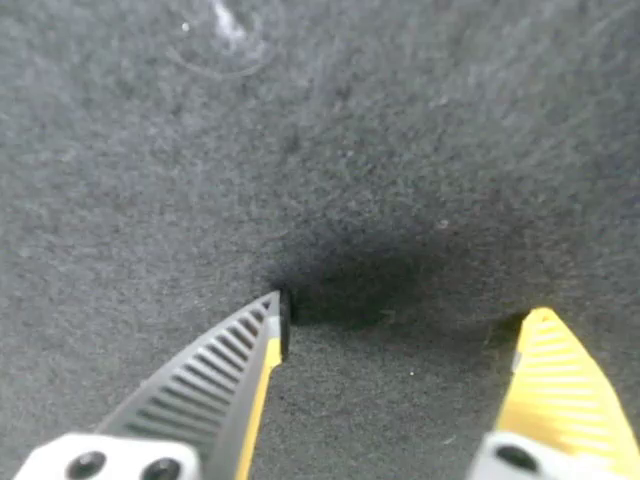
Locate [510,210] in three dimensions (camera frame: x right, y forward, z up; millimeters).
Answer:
(48, 108, 6)

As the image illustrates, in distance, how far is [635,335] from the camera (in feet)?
0.420

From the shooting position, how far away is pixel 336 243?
120 mm

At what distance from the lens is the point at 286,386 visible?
161 mm

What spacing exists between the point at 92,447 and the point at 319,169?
7.1 centimetres

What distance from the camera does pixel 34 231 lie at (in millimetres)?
130

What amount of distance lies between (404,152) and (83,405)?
0.543 feet

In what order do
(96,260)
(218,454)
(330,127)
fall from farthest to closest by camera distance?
(96,260) > (330,127) > (218,454)

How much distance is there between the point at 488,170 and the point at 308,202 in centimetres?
4.2

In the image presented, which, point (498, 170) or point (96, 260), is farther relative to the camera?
point (96, 260)

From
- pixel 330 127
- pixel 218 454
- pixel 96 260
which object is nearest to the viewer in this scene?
pixel 218 454

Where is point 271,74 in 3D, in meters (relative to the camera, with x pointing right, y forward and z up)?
(-0.008, 0.095, 0.033)

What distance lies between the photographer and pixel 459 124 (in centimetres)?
9.7

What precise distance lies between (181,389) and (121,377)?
0.308 feet

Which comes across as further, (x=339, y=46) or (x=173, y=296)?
(x=173, y=296)

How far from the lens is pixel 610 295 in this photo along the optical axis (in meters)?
0.120

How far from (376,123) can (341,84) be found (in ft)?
0.037

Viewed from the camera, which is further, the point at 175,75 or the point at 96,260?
the point at 96,260

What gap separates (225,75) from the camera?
96 mm

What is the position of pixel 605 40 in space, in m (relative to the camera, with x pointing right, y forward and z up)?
(0.055, 0.084, 0.036)

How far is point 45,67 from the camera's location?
3.93 inches

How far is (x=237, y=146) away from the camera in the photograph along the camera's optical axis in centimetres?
10.6
